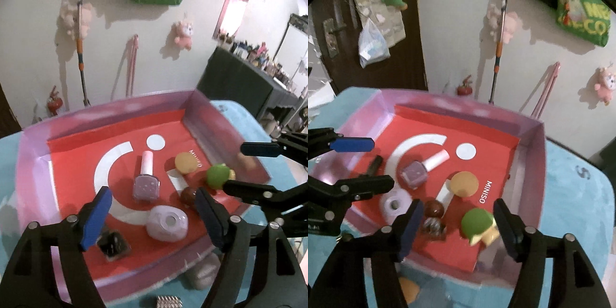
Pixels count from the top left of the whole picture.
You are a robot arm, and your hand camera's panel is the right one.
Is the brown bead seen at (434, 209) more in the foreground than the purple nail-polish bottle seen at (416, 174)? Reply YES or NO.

YES

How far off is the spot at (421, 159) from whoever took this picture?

0.233 meters

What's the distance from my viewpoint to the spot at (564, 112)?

0.893 meters

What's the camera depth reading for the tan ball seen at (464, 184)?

0.191 meters

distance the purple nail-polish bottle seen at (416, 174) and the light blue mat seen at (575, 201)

0.274 meters

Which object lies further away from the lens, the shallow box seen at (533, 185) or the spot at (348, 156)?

the spot at (348, 156)

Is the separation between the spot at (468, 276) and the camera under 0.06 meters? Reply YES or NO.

NO

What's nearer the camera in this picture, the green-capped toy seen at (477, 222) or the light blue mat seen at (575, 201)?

the green-capped toy

